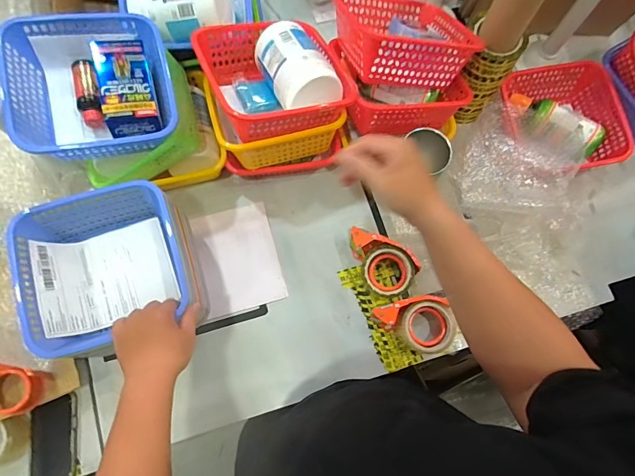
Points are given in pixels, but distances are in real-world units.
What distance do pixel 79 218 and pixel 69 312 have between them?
149mm

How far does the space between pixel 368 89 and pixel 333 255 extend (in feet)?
1.077

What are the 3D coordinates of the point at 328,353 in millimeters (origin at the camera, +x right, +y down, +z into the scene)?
(22, 223, 727)

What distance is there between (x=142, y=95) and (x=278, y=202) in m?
0.302

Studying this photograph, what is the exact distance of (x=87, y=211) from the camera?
0.632 metres

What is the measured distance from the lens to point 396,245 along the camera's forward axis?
0.720 metres

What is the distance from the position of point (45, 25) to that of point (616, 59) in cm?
105.7

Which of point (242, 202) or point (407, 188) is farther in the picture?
point (242, 202)

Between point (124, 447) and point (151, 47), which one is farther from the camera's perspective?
point (151, 47)

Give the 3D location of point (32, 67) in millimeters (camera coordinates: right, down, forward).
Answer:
(-445, -263, 649)

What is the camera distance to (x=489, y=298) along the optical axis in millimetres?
416

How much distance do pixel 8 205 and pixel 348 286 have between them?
60.6 cm

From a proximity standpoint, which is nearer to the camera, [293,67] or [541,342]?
[541,342]

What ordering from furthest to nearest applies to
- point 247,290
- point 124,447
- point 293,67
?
point 247,290 > point 293,67 > point 124,447

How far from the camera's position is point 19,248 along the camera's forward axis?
578mm

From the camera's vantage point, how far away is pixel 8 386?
26.00 inches

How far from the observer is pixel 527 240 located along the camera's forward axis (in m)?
0.762

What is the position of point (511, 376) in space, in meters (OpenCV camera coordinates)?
(0.213, 0.153, 0.409)

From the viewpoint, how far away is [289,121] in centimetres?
64.4

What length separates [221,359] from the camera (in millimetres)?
712

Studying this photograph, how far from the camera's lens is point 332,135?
0.716 m

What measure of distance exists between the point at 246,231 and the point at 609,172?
2.576 feet

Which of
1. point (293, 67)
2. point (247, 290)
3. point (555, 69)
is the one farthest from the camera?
point (555, 69)
